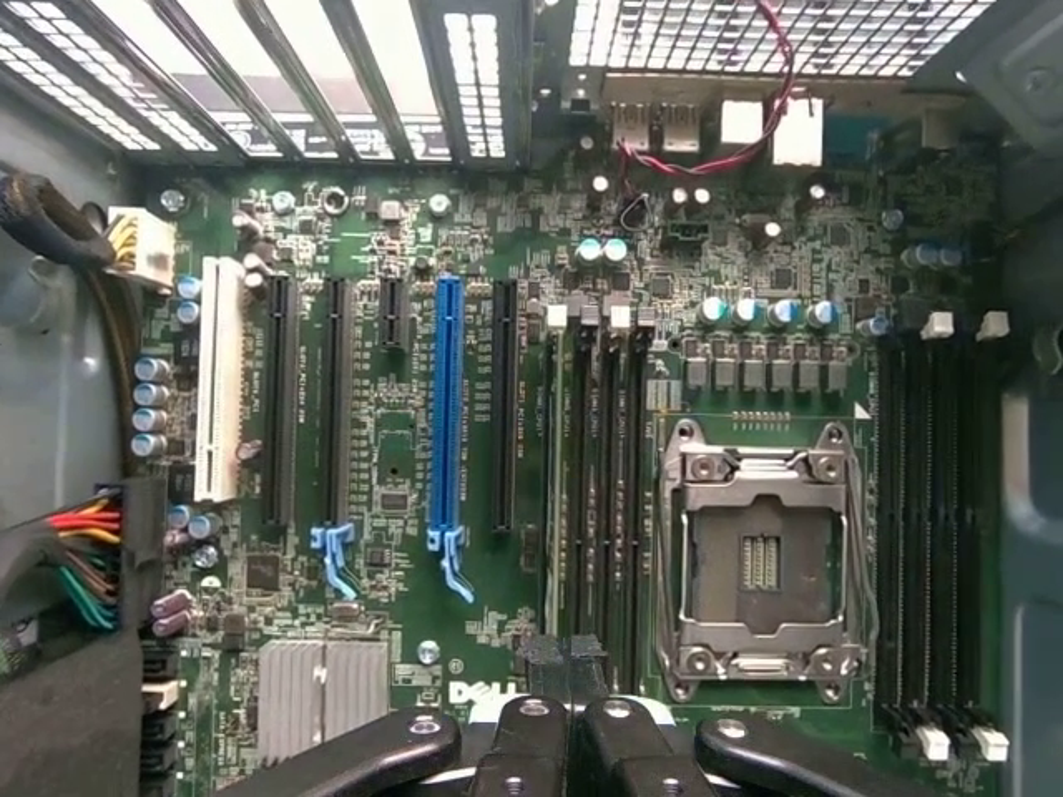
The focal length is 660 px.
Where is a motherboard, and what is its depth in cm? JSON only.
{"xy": [661, 419], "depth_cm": 24.2}
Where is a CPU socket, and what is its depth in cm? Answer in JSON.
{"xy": [761, 540], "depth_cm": 24.1}
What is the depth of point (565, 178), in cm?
24.7
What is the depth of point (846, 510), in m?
0.241
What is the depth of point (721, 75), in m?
0.212
